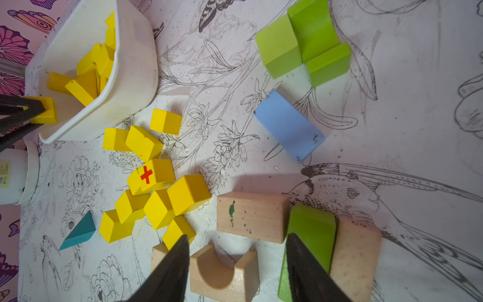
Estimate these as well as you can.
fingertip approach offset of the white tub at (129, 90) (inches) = 6.2
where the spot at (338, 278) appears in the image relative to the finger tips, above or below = below
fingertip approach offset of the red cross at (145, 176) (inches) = 4.2
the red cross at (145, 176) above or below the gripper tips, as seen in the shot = above
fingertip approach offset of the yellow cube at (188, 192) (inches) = 2.8
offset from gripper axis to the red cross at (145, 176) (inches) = 4.4 to the left, 1.3 down
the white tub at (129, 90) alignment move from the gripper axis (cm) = 13.7 to the left, 5.3 up
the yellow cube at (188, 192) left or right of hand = left
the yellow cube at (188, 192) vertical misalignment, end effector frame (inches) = 1.0 down
